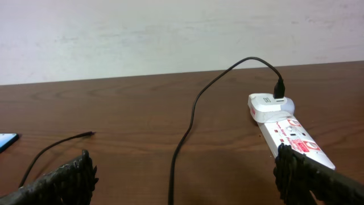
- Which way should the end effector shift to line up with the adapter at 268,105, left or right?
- Right.
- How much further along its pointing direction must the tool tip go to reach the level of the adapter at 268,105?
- 216 mm.
